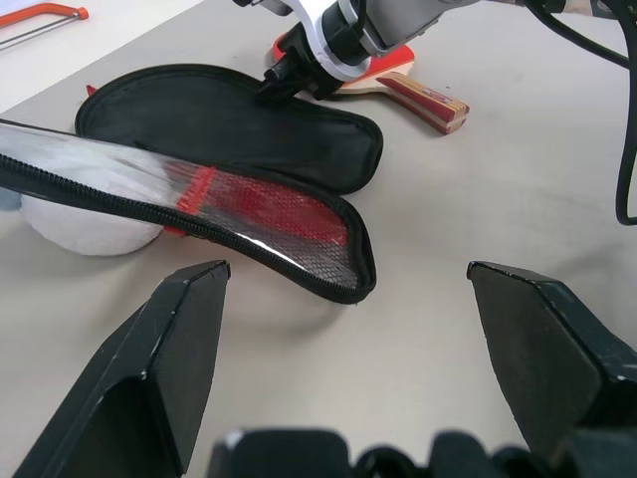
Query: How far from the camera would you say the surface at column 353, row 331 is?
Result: around 23.1 centimetres
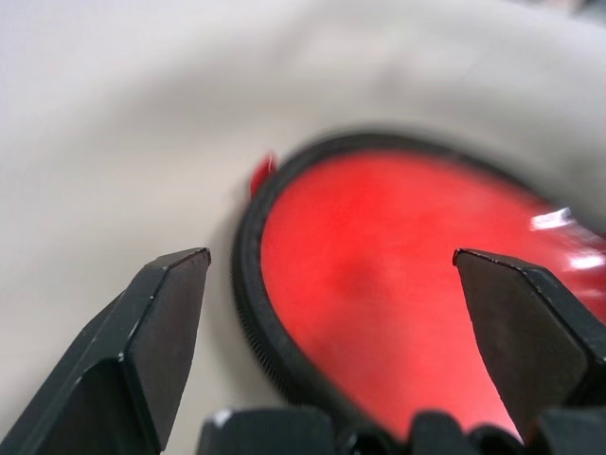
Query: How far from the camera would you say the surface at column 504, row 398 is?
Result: around 7.9 centimetres
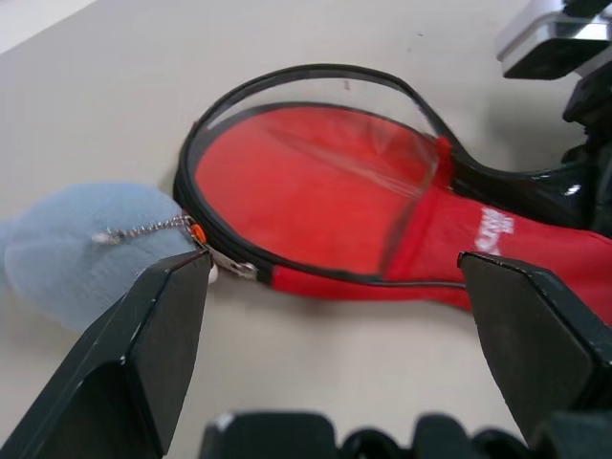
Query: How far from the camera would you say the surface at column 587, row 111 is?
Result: around 20.5 centimetres
